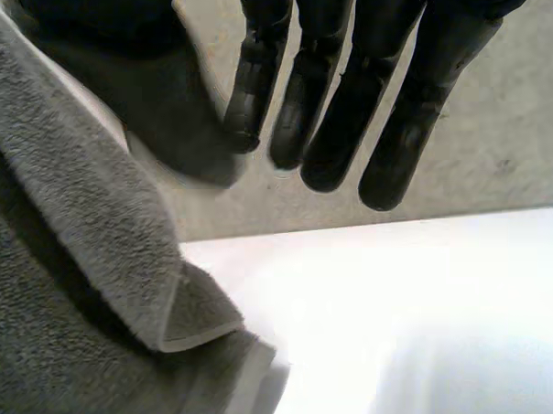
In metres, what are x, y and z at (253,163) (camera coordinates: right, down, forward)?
(-0.049, -0.092, 0.753)

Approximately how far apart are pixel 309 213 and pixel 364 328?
0.387m

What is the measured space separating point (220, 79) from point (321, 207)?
334 millimetres

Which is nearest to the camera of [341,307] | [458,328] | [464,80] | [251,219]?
[458,328]

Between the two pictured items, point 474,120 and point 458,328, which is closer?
point 458,328

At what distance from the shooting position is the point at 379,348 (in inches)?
12.84

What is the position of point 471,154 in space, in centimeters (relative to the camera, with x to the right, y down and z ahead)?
(30.7, -8.3, 57.0)

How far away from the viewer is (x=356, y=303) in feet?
1.330

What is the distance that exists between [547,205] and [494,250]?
0.594 ft

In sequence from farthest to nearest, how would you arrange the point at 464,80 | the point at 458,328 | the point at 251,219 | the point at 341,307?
the point at 251,219 > the point at 464,80 > the point at 341,307 > the point at 458,328

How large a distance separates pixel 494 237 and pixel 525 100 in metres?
0.210

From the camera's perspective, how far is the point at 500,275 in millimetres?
387

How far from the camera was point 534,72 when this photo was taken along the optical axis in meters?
0.507

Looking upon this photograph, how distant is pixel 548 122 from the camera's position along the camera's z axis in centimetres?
51.6

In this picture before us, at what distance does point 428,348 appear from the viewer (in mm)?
309

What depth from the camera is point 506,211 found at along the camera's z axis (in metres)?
0.565

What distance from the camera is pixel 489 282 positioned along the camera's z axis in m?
0.379

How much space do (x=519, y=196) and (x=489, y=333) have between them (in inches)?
13.36

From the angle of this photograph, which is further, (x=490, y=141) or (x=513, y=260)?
(x=490, y=141)

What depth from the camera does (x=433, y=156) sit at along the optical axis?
59.6 cm

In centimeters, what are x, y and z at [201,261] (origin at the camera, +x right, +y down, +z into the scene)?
(-14.4, 10.6, 69.7)

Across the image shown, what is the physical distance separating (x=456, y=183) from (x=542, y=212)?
0.123 m

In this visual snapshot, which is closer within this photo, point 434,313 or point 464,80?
point 434,313
